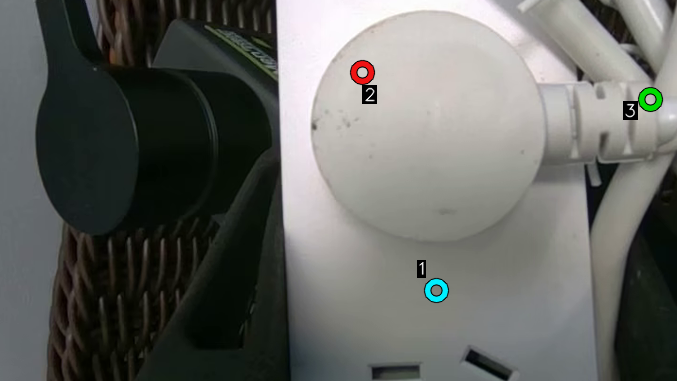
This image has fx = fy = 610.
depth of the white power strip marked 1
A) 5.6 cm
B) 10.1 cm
B) 10.1 cm
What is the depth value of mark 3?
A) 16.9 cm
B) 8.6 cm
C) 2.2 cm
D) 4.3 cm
B) 8.6 cm
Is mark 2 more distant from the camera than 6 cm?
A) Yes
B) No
A) Yes
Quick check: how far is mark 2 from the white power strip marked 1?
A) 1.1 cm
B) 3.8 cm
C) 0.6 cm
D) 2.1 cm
B) 3.8 cm
